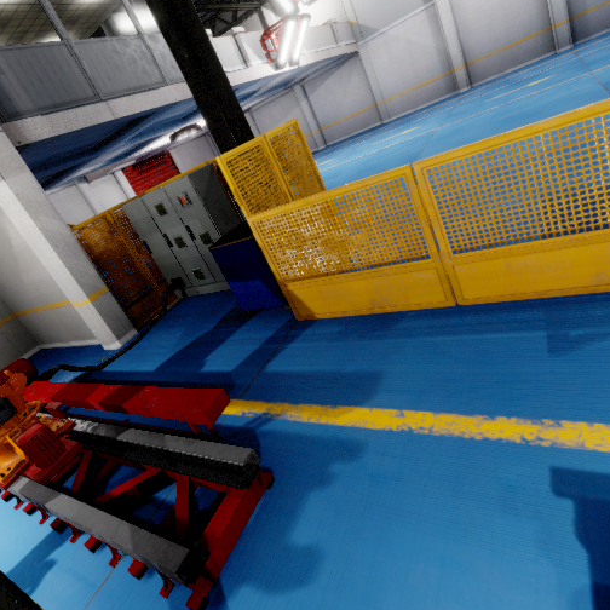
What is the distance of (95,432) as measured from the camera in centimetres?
398

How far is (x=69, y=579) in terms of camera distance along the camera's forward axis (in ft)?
10.0

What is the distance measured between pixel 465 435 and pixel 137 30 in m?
10.4

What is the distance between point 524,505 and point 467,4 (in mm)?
20541

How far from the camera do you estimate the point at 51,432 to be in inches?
149

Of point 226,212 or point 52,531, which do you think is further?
point 226,212

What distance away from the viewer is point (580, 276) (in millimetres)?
3320

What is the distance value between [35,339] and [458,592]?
1036 cm

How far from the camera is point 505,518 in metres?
2.21

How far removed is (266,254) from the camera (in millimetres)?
4649

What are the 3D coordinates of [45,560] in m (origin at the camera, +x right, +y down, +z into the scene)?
(-2.17, 2.11, 3.32)

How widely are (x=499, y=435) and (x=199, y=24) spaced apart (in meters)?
5.89

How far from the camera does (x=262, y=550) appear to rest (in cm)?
262

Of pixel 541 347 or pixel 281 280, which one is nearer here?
pixel 541 347

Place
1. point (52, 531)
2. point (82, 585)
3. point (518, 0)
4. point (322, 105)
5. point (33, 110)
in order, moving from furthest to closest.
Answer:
point (322, 105)
point (518, 0)
point (33, 110)
point (52, 531)
point (82, 585)

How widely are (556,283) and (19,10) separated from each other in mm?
12207

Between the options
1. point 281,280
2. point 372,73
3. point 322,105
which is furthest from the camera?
point 322,105

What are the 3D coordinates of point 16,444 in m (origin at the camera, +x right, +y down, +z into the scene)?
(-2.80, 1.34, 3.75)

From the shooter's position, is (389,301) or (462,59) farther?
(462,59)

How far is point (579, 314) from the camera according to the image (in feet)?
10.5

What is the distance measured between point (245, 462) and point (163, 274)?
5982 millimetres

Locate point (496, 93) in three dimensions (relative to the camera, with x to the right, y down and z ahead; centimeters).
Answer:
(680, -756, 1351)

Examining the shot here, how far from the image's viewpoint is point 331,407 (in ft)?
11.4
